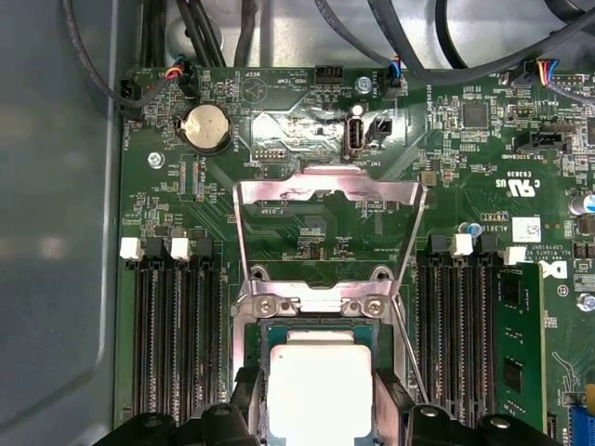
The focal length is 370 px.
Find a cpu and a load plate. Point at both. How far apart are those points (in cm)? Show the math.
Cpu: at (315, 386), depth ≈ 14.7 cm
Load plate: at (322, 296), depth ≈ 15.8 cm
Gap in the image plane ≈ 3.4 cm
Depth gap = 15.8 - 14.7 = 1.1 cm
Total distance = √(gap in the image plane² + depth gap²) = √(3.4² + 1.1²) = 3.6 cm
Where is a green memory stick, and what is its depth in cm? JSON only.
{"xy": [522, 344], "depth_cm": 14.1}
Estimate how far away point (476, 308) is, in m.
0.160
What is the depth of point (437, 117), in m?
0.169
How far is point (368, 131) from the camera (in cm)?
16.8
